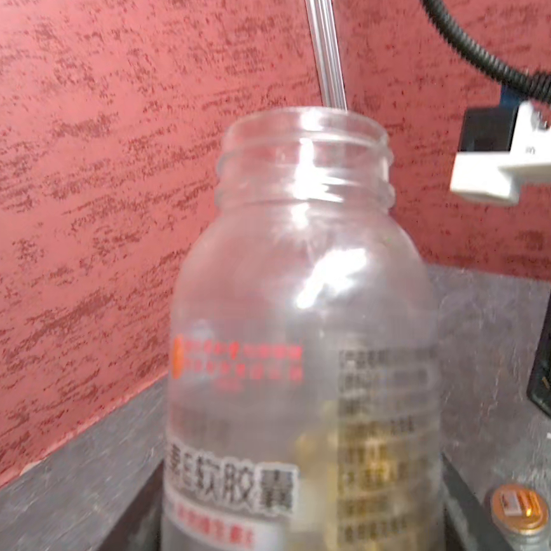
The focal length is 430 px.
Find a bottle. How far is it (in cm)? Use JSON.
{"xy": [303, 427], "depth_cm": 5.9}
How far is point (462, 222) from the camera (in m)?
0.745
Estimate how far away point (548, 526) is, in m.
0.314
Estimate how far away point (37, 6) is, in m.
0.467
